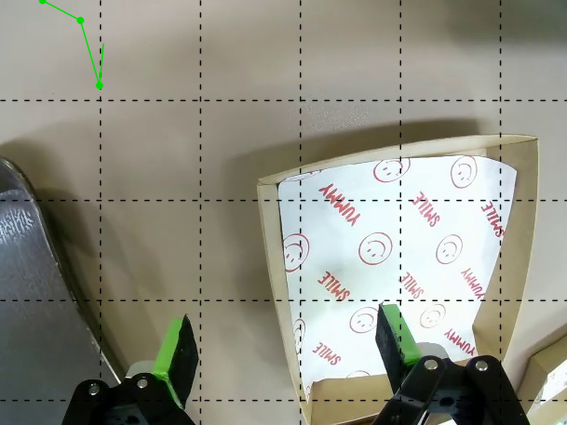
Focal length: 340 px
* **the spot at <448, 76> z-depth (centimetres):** 14.2
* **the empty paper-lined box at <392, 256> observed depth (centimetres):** 16.6
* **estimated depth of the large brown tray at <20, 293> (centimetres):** 14.9
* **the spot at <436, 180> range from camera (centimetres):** 15.5
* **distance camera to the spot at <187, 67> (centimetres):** 13.1
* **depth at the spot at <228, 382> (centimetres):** 18.2
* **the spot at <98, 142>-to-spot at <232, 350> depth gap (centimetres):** 3.9
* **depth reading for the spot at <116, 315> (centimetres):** 16.2
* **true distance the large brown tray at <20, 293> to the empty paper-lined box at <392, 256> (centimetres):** 21.1
